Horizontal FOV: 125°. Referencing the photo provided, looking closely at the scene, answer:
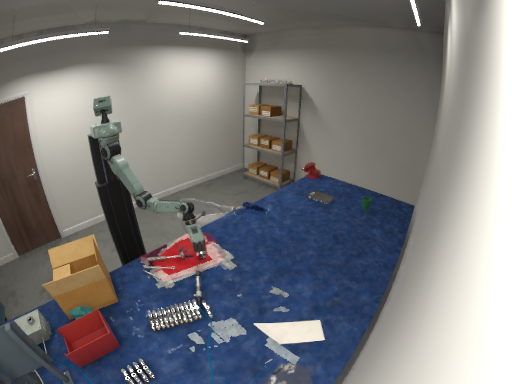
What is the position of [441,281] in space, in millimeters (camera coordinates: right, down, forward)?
(262, 126, 242)

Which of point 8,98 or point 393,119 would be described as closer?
point 8,98

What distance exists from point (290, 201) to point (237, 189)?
7.148 feet

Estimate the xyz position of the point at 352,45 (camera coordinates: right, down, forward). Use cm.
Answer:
(139.6, -211.9, 273.6)

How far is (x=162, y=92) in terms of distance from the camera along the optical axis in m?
3.127

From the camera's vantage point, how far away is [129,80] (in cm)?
267.0

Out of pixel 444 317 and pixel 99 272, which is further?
pixel 99 272

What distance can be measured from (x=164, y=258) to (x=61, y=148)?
2.387 metres

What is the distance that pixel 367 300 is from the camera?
40.21 inches

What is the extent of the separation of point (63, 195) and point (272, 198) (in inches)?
109.19

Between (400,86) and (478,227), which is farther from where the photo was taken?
(400,86)

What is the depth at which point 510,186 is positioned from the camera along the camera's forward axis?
0.372 ft

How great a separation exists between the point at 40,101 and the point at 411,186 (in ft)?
16.566

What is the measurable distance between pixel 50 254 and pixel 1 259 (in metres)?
2.615

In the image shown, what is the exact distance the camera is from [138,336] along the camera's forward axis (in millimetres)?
805

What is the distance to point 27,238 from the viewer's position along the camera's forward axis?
81.68 inches

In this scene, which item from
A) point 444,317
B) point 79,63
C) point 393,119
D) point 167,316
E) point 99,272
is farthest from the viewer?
point 393,119

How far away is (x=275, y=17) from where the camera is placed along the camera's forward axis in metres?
2.671

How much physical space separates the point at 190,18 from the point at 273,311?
140.53 inches

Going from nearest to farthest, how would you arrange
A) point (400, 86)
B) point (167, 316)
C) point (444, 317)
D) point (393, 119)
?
point (444, 317)
point (167, 316)
point (400, 86)
point (393, 119)

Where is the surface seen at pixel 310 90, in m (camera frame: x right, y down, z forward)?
(0.878, -1.635, 3.470)

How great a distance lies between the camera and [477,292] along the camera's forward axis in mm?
119

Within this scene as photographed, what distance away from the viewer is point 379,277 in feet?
3.805
